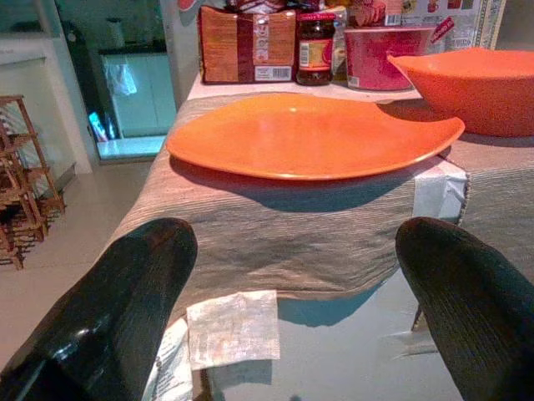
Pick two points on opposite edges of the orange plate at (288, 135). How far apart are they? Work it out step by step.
Real span ≈ 21.5 cm
Opposite edges: (172, 131), (452, 143)
Span in pixels = √((452 − 172)² + (143 − 131)²) = 280 px
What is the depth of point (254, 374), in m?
0.34
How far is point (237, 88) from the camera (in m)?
0.57
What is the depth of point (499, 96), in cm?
25.0
